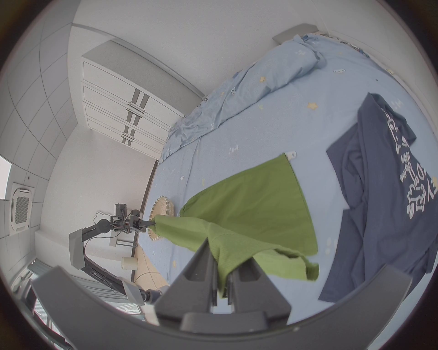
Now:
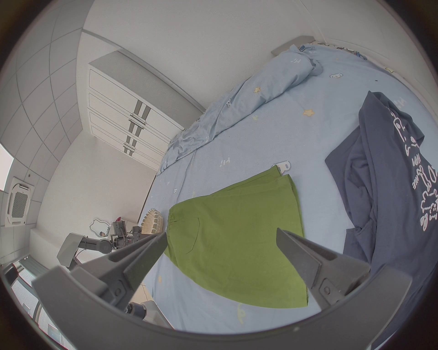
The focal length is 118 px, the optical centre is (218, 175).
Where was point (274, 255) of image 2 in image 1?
[284, 231]
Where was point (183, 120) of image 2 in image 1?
[183, 107]
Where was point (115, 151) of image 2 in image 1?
[113, 142]
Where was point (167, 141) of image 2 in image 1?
[167, 129]
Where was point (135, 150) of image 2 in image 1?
[134, 140]
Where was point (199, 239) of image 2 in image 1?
[215, 221]
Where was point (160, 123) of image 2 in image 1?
[159, 111]
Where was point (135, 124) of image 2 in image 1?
[133, 113]
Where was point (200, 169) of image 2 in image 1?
[207, 156]
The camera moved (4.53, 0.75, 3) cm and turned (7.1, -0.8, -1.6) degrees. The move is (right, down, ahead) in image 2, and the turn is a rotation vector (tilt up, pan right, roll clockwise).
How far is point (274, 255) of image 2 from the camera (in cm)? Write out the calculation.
Same point in image 1: (284, 231)
Lens distortion: too large to triangulate
Depth ≈ 18.5 cm
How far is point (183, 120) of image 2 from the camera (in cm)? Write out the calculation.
Same point in image 1: (183, 107)
Lens distortion: too large to triangulate
Depth ≈ 136.1 cm
